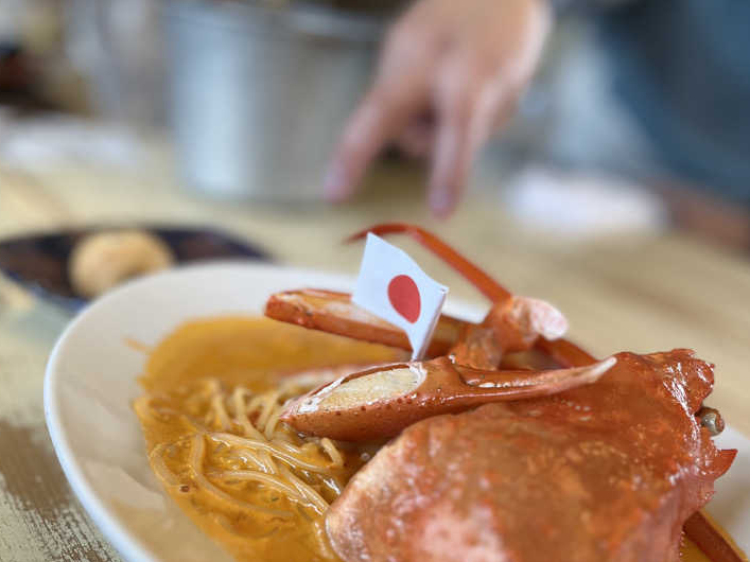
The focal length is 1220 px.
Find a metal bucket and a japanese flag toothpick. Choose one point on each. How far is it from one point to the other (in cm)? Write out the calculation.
Metal bucket: at (261, 92), depth ~ 73.2 cm
Japanese flag toothpick: at (398, 292), depth ~ 41.3 cm
Gap in the image plane ~ 17.5 cm
Depth gap = 73.2 - 41.3 = 31.9 cm
Straight-line distance = sqrt(gap in the image plane**2 + depth gap**2) = sqrt(17.5**2 + 31.9**2) = 36.4 cm
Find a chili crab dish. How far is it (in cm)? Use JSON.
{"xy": [481, 511], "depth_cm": 33.8}
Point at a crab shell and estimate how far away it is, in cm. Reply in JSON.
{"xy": [540, 510], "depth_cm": 33.8}
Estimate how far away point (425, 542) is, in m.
0.348
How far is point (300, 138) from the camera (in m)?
0.766
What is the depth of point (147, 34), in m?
0.976
